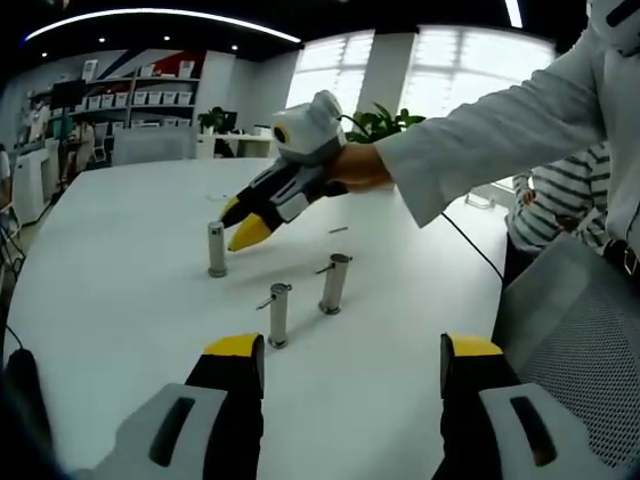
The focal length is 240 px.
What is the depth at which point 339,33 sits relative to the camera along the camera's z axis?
2843mm

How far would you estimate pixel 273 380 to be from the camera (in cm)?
16.7

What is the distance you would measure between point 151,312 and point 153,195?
0.410 metres

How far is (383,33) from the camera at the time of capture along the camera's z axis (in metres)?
2.335

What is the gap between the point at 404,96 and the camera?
95.41 inches

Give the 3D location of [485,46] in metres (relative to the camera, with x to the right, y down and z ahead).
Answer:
(1.768, -2.188, 1.531)

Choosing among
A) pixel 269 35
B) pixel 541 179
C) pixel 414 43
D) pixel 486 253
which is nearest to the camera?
pixel 486 253

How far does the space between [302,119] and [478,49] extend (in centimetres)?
299.8

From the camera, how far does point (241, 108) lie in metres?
4.809

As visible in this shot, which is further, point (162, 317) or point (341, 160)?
point (341, 160)

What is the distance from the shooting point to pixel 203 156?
2543mm

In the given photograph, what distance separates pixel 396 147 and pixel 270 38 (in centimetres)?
533.9

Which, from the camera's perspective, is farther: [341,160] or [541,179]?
[541,179]

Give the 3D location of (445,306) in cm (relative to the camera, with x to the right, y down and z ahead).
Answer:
(16.8, 9.2, 28.7)

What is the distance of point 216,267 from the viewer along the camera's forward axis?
27.3 centimetres

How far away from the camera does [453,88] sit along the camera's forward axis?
1984 millimetres

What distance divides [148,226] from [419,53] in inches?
128.69

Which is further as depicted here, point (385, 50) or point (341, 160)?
point (385, 50)

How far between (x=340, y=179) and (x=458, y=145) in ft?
0.478

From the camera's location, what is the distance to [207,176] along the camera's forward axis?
2.315 ft

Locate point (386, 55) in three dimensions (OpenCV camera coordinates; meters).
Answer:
(0.802, -2.462, 2.420)

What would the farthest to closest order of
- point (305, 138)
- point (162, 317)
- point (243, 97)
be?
point (243, 97), point (305, 138), point (162, 317)

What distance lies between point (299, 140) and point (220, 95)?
5.577 meters
